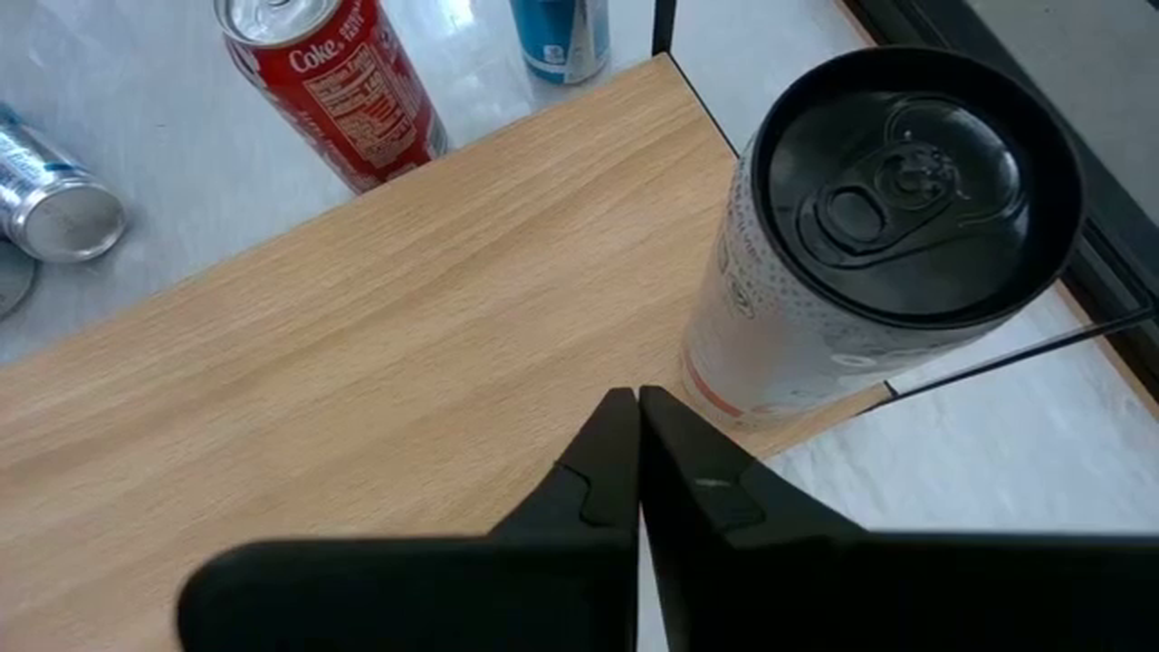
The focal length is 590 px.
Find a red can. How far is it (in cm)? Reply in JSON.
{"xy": [316, 47], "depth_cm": 22.3}
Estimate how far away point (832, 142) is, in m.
0.112
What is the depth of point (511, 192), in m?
0.282
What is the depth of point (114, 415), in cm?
26.9
